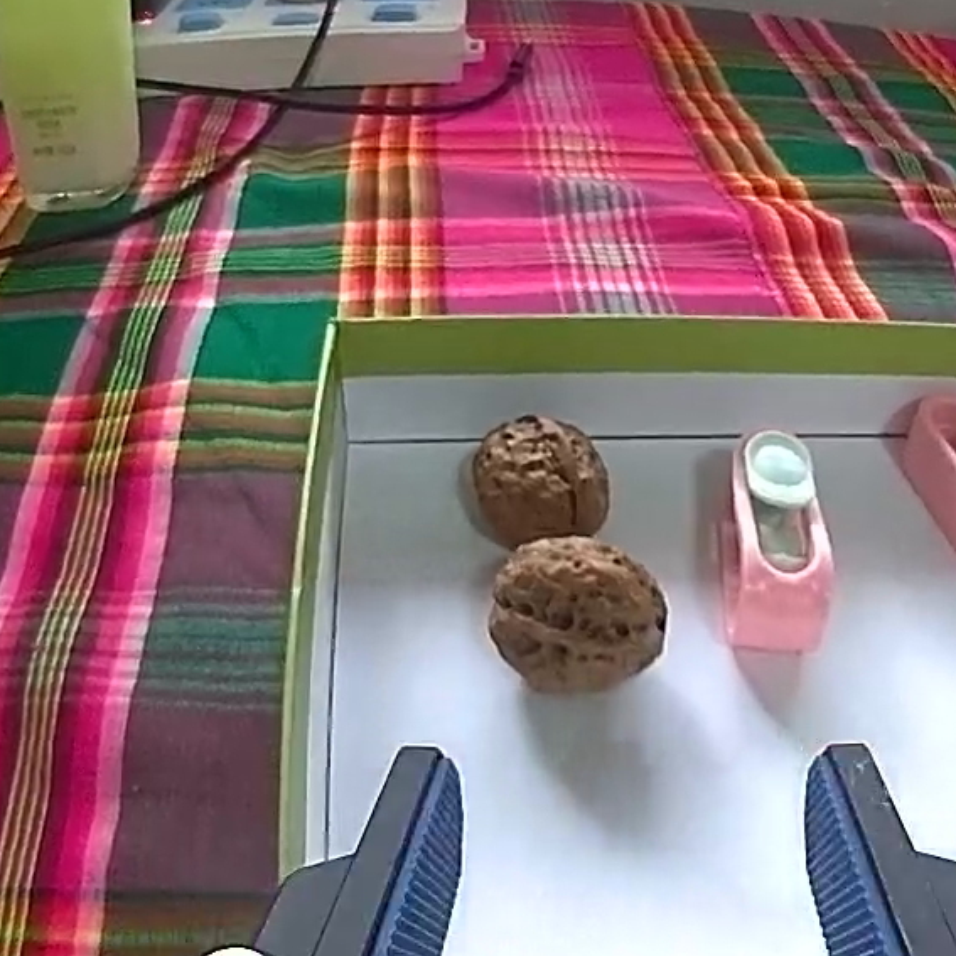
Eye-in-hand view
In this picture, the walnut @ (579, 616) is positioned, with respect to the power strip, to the right.
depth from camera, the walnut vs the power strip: closer
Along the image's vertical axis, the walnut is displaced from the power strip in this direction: down.
